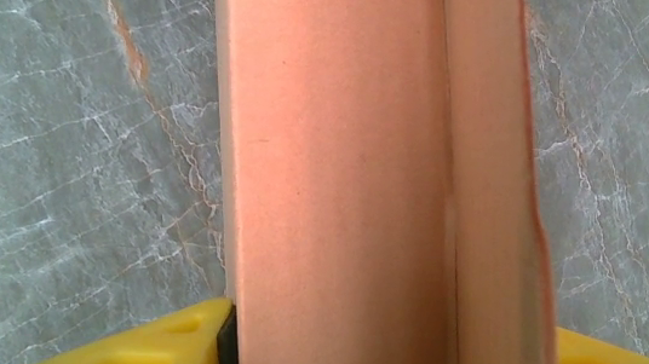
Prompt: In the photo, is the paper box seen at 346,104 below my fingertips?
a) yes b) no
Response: b

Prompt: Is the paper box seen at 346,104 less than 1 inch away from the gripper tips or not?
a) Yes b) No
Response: b

